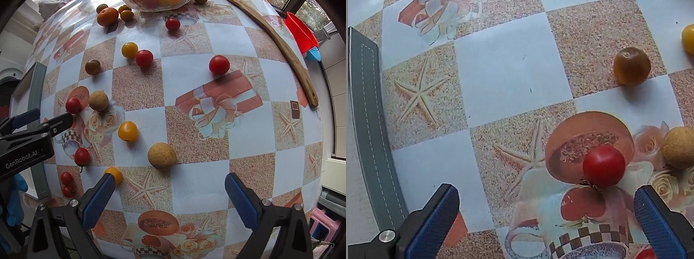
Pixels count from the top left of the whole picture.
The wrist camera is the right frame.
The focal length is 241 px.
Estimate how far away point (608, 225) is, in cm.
13.1
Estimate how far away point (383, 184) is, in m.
0.12
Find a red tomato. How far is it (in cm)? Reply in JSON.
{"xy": [603, 165], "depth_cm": 11.9}
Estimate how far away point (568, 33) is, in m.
0.15
